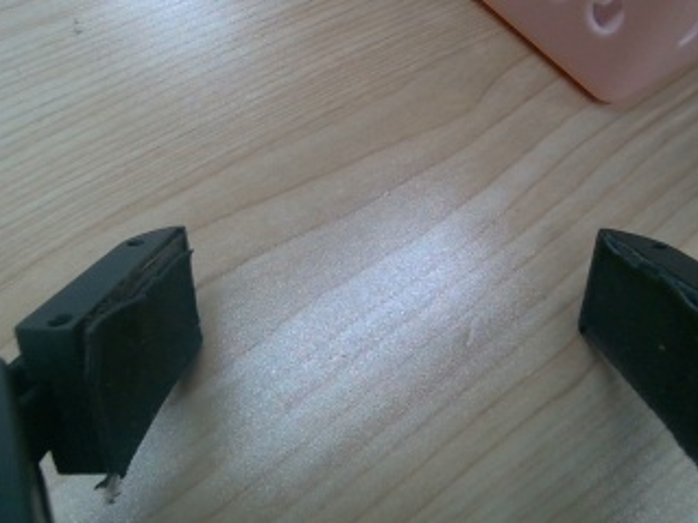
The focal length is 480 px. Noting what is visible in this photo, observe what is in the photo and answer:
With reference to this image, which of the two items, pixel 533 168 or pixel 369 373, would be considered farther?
pixel 533 168

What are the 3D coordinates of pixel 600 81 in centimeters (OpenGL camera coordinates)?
(6.9, 5.0, -12.8)

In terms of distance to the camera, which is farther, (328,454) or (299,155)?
(299,155)

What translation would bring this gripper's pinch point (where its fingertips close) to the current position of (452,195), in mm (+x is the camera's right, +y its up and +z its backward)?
(14, 19, -10)

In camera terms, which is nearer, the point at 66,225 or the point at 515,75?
the point at 66,225

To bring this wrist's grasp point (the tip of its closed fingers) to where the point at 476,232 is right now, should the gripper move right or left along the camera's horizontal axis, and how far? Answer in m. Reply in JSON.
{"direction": "right", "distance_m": 0.019}

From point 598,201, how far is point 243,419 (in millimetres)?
102

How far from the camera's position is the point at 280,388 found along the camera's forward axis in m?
0.101

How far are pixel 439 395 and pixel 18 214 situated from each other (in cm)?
10.9

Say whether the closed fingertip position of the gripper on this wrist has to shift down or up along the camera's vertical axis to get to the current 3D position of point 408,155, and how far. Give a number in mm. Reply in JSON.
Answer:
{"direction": "up", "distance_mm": 30}

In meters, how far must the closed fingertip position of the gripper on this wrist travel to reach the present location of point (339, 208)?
0.023

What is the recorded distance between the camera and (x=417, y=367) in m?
0.104

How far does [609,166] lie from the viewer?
0.414ft

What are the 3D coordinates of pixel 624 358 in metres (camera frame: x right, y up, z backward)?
(0.051, -0.018, -0.085)

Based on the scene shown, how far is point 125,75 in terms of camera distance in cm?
13.4

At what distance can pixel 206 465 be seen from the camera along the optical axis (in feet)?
0.312

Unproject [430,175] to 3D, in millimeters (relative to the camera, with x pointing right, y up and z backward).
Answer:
(21, 23, -123)

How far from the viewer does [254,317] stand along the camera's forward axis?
0.352 feet

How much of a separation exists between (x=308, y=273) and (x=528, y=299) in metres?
0.052

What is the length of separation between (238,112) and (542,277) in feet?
0.296

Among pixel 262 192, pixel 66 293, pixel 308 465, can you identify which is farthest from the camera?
pixel 262 192

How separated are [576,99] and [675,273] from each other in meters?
0.080

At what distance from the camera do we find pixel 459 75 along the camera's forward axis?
13.7 centimetres

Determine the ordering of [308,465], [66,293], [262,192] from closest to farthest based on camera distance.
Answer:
[66,293]
[308,465]
[262,192]

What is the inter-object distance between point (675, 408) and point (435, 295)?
0.051 meters

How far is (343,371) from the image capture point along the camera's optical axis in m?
0.103

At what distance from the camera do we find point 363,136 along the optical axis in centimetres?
12.8
